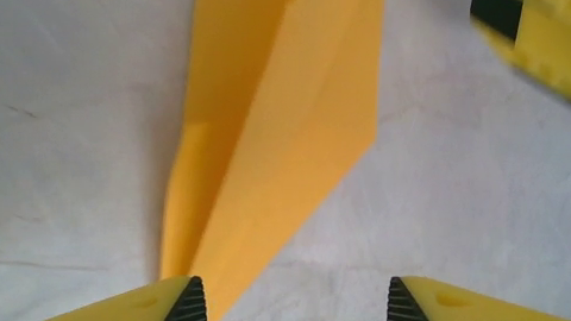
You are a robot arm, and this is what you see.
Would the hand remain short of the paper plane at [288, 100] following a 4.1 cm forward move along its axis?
yes
